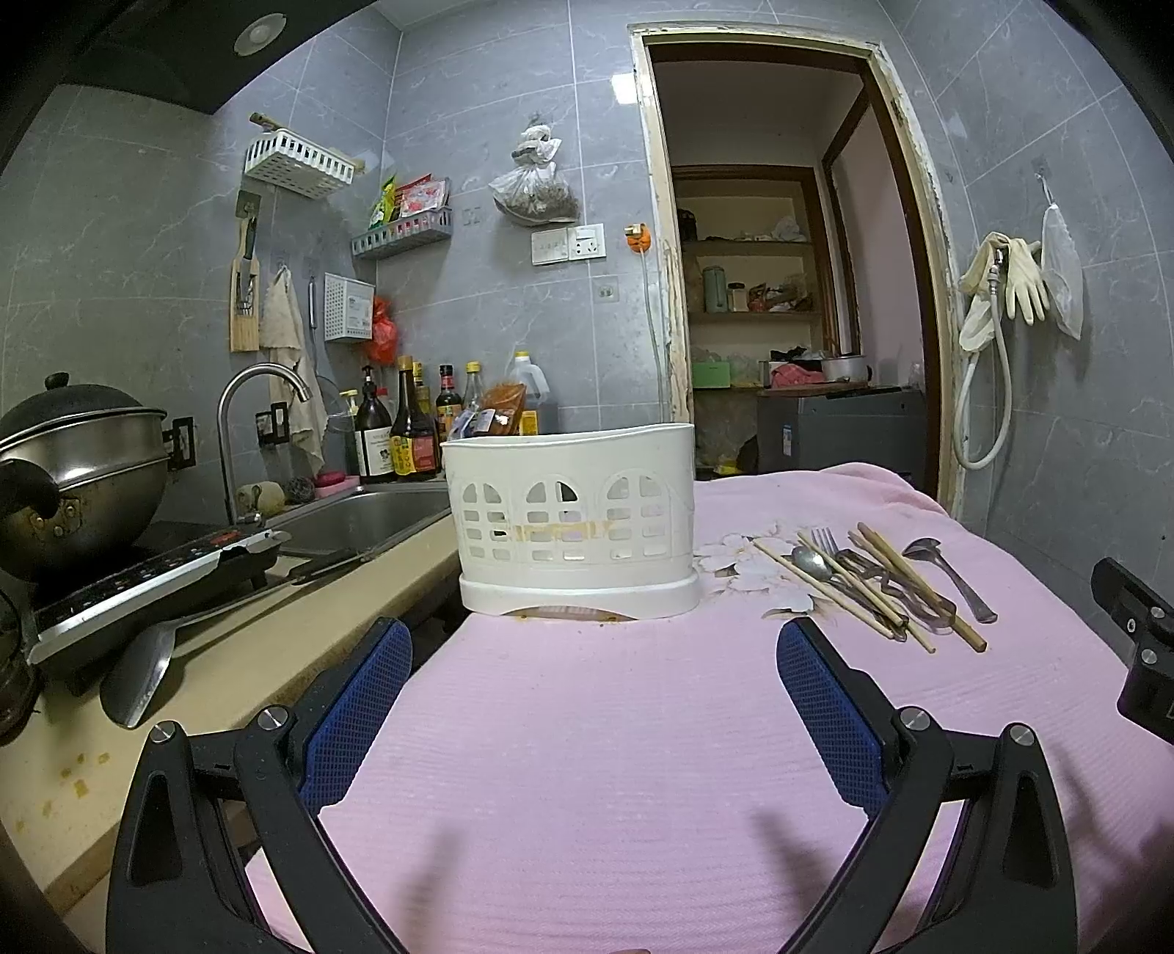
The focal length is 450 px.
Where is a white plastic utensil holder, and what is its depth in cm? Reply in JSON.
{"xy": [577, 518], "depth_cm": 29.8}
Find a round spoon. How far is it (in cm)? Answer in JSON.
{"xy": [811, 562], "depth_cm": 35.3}
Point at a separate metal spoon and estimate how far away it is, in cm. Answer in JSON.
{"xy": [947, 569], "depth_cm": 29.2}
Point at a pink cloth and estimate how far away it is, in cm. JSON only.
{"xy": [624, 771], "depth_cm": 16.5}
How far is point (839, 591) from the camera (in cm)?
30.6
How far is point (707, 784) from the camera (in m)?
0.152
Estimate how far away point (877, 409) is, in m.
1.193
